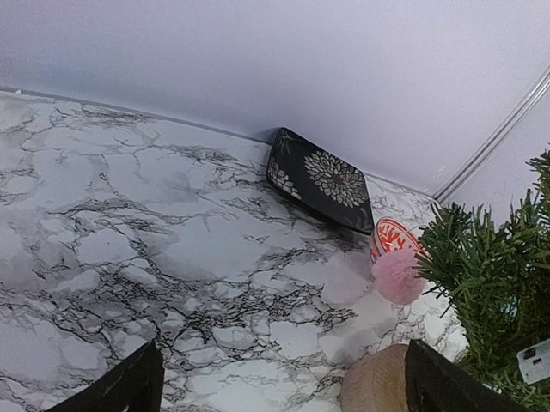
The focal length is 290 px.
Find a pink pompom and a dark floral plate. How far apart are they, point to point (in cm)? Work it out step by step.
Pink pompom: at (390, 275), depth ~ 32.1 cm
Dark floral plate: at (306, 173), depth ~ 48.7 cm
Offset in the image plane ~ 16.4 cm
Depth offset = 48.7 - 32.1 = 16.6 cm
Distance = sqrt(offset in the image plane**2 + depth offset**2) = sqrt(16.4**2 + 16.6**2) = 23.3 cm
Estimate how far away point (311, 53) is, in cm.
42.9
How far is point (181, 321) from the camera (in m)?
0.23
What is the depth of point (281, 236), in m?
0.37
